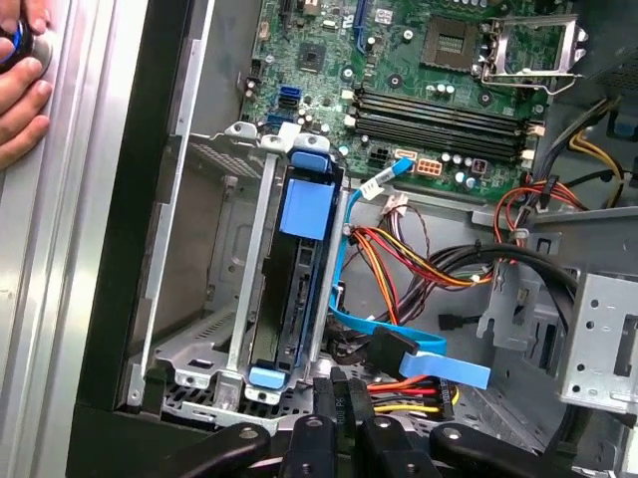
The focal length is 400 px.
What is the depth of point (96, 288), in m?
0.175
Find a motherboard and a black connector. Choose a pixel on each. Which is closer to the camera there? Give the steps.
Motherboard: pixel (377, 75), depth: about 32.3 cm
Black connector: pixel (389, 346), depth: about 13.5 cm
Depths: 13.5 < 32.3
Closer to the camera: black connector
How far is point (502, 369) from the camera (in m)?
0.309
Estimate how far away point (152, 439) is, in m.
0.176
